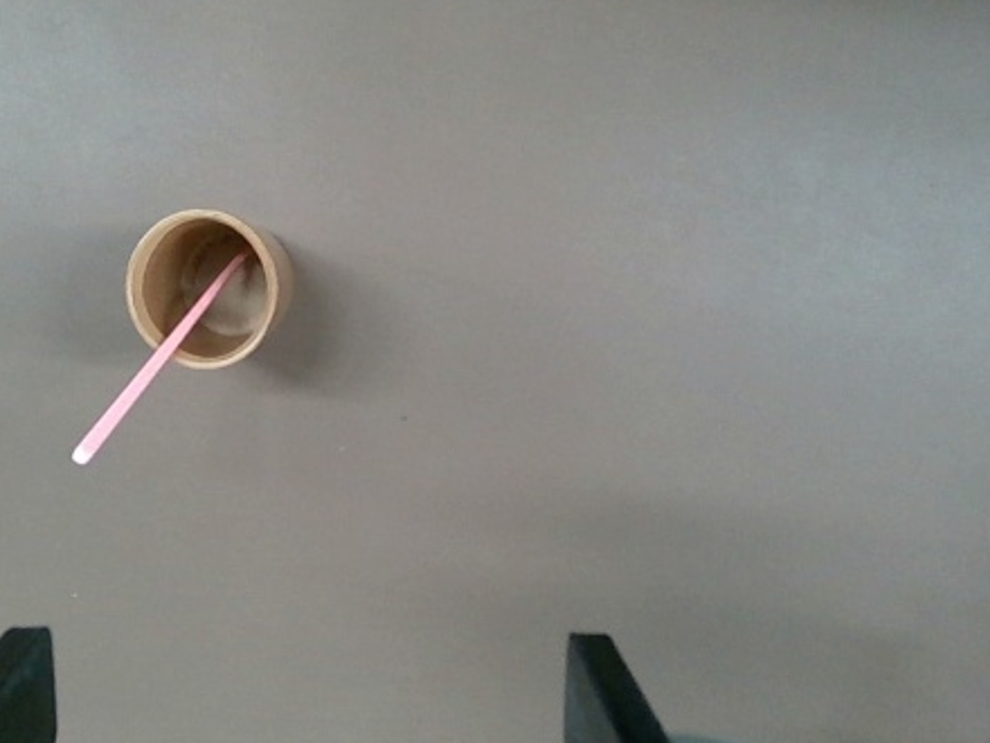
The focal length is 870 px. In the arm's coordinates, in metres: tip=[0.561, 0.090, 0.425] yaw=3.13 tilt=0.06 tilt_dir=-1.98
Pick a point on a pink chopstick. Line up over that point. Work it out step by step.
Pink chopstick: at (169, 345)
Going straight down, the gripper lands at: (342, 384)
Error right in the image ≈ -0.087 m
Error up in the image ≈ 0.038 m
Image right, in the arm's axes = (cos(yaw), sin(yaw)) = (cos(3.13), sin(3.13)) = (-1.000, 0.012)
Image up, in the arm's axes = (-sin(yaw), cos(yaw)) = (-0.012, -1.000)
Move = error right × image right + error up × image up = -0.087 × (-1.000, 0.012) + 0.038 × (-0.012, -1.000) = (0.087, -0.039) m
Target = tip + move = (0.561, 0.090) + (0.087, -0.039) = (0.648, 0.051) m
Length of the move = √(0.087² + (-0.039)²) = 0.095 m
Lined up before the move (within 0.02 m)? 0.095 ≥ 0.02, so no
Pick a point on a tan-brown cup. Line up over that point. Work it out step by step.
Tan-brown cup: at (163, 287)
Going straight down, the gripper lands at: (342, 384)
Error right in the image ≈ -0.104 m
Error up in the image ≈ 0.069 m
Image right, in the arm's axes = (cos(yaw), sin(yaw)) = (cos(3.13), sin(3.13)) = (-1.000, 0.012)
Image up, in the arm's axes = (-sin(yaw), cos(yaw)) = (-0.012, -1.000)
Move = error right × image right + error up × image up = -0.104 × (-1.000, 0.012) + 0.069 × (-0.012, -1.000) = (0.103, -0.070) m
Target = tip + move = (0.561, 0.090) + (0.103, -0.070) = (0.664, 0.020) m
Length of the move = √(0.103² + (-0.070)²) = 0.125 m
Lined up before the move (within 0.02 m)? 0.125 ≥ 0.02, so no
